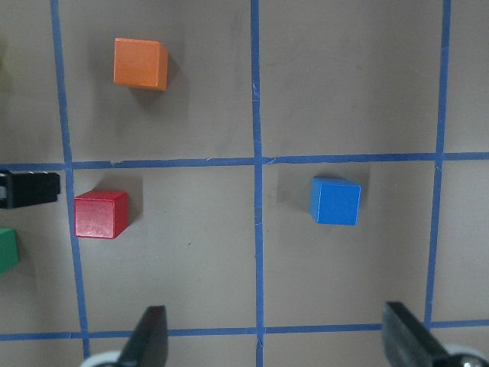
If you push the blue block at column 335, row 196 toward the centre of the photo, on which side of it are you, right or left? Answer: right
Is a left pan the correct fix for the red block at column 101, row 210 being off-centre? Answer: yes
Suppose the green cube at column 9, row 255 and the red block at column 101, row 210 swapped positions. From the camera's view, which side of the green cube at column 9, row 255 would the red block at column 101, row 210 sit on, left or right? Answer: left
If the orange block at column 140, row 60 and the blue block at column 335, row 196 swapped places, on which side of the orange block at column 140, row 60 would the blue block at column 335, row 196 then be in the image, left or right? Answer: left
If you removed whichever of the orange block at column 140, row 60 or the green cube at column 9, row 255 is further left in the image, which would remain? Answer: the orange block
